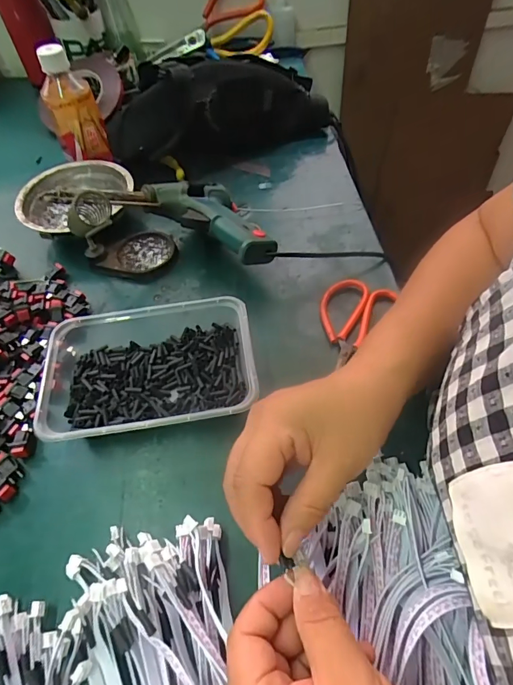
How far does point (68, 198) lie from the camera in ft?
1.201

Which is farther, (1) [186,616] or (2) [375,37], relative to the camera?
(2) [375,37]

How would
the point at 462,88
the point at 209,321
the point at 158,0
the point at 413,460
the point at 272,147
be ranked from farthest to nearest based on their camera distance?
the point at 462,88 > the point at 158,0 > the point at 272,147 > the point at 209,321 > the point at 413,460

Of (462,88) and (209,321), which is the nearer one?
(209,321)

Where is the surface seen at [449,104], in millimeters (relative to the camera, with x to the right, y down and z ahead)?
(344, -423, 738)

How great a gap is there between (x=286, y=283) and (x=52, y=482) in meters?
0.268

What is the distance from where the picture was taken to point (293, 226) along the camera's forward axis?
0.466m

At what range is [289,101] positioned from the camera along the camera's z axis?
0.494 metres

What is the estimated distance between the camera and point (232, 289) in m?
0.416

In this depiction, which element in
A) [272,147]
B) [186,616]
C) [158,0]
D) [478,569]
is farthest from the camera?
[158,0]

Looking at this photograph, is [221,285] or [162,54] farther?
[162,54]

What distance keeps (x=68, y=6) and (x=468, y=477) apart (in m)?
0.720

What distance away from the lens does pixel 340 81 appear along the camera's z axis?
72.5cm

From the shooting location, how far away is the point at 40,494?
1.009ft

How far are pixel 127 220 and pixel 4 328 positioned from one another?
0.580 feet

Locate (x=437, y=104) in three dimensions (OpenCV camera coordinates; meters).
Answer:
(0.323, -0.424, 0.737)

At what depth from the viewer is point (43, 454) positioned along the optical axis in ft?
1.077

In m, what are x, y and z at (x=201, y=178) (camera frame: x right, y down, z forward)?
(-0.070, -0.209, 0.528)

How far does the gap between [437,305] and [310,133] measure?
1.159 feet

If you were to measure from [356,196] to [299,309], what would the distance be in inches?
6.93

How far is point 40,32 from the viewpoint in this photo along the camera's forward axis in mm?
608

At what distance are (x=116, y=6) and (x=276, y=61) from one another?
268mm

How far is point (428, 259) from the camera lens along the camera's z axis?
32.5 cm
